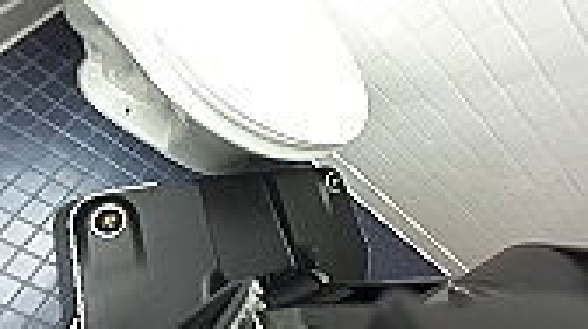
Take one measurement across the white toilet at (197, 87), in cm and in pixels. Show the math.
Physical size ≈ 71.1 cm
Endpoints: (82, 87), (362, 87)
Size in pixels = 362 - 82 = 280 px
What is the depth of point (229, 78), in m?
0.524
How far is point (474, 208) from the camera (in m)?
1.099
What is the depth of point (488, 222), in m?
1.134
